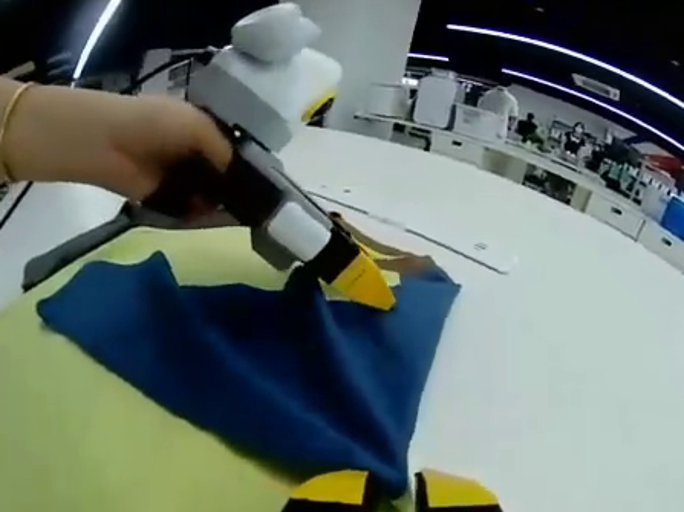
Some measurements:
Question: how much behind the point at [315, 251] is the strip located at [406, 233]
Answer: 0.189 m

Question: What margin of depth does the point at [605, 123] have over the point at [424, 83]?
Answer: 1.849 m

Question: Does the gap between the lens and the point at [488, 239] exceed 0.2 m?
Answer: Yes

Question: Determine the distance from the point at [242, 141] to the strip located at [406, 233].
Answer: 0.233 m

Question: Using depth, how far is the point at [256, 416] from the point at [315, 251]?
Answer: 0.085 m

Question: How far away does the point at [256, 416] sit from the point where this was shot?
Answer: 0.132 m

